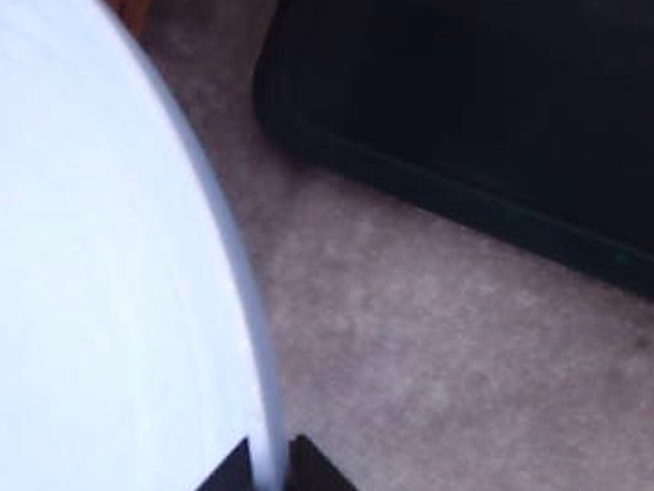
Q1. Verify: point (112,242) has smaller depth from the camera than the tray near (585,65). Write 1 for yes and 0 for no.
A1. 1

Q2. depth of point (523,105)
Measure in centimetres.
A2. Approximately 23.7 centimetres.

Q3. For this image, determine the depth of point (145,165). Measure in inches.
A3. That's 5.0 inches.

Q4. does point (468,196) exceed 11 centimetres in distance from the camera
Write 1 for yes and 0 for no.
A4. 1

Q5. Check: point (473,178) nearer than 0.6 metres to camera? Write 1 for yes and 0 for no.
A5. 1

